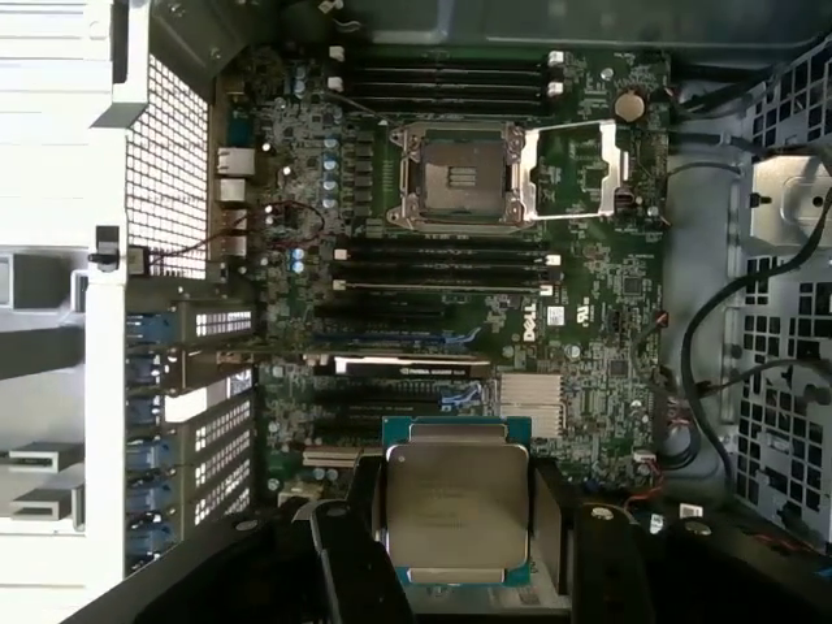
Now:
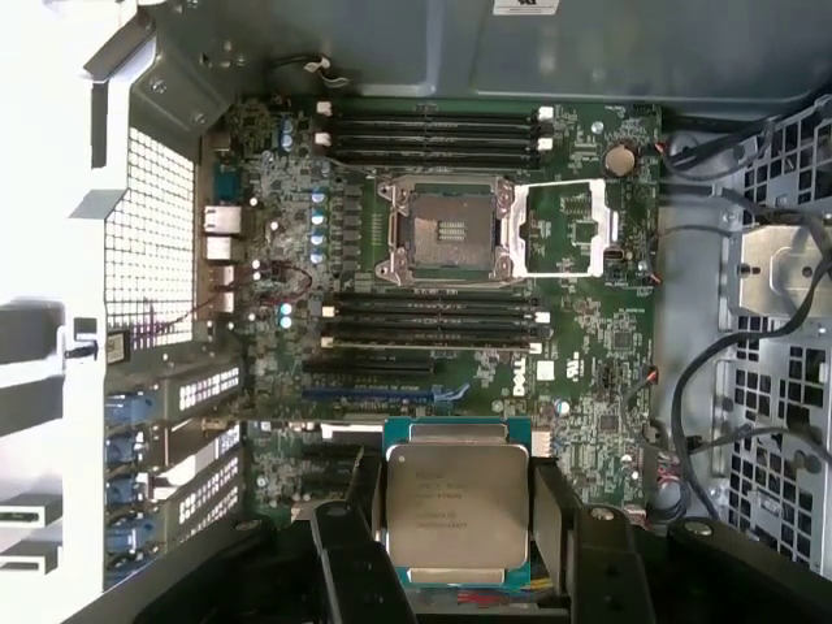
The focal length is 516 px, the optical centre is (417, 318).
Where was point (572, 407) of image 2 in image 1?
[582, 352]
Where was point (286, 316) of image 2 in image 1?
[298, 261]
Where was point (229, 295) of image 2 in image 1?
[241, 239]
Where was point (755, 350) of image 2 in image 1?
[765, 293]
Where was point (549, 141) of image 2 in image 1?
[559, 85]
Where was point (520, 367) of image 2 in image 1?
[531, 312]
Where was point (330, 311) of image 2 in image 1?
[343, 254]
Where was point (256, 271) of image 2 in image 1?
[269, 215]
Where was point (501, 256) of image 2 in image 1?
[511, 201]
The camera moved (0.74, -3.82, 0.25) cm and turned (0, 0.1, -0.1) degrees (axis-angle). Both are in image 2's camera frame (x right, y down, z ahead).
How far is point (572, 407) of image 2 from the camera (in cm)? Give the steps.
In image 1: (582, 352)
Lens distortion: small
With the camera's turn undone = (582, 352) rotated by (0, -0.1, 0.1) degrees = (581, 352)
Disparity in y = 352 - 407 = -55 px
Pixels from centre = 352 - 318 = 34 px
Depth = (focal length * move down - pixels from centre * move ahead) / disparity = (516 * (-3.82) - 34 * 0.25) / (-55) = (-1971.12 - 8.5) / (-55) = -1979.62 / (-55) = 36.0 cm
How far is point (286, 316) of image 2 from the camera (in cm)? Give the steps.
In image 1: (298, 261)
Lens distortion: small
With the camera's turn undone = (298, 261) rotated by (0, -0.1, 0.1) degrees = (297, 261)
Disparity in y = 261 - 316 = -55 px
Pixels from centre = 261 - 318 = -57 px
Depth = (focal length * move down - pixels from centre * move ahead) / disparity = (516 * (-3.82) - (-57) * 0.25) / (-55) = (-1971.12 - (-14.25)) / (-55) = -1956.87 / (-55) = 35.6 cm
